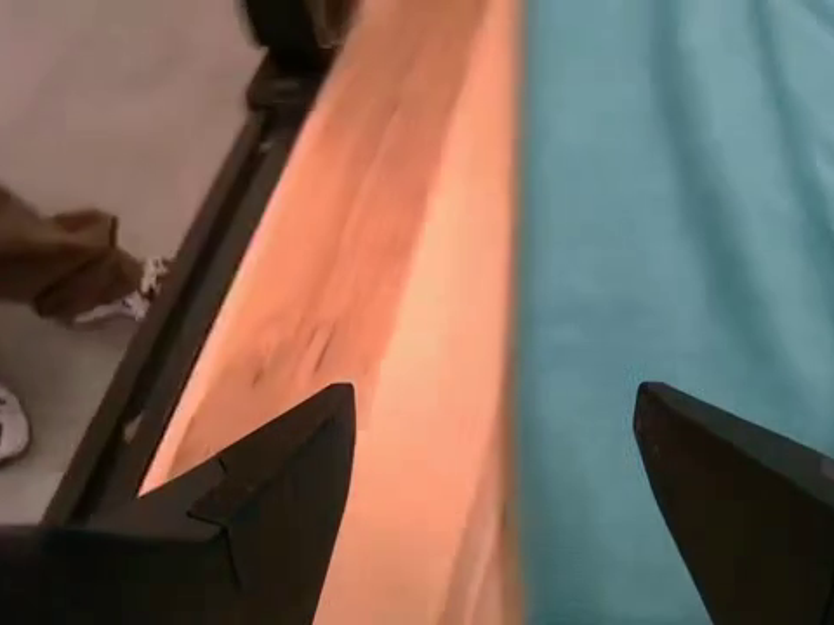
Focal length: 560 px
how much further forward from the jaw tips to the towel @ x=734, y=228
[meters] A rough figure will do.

Around 0.09m to go.

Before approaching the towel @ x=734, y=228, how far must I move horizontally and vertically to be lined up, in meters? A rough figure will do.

You'd go 0.08m to the right and 0.02m up.

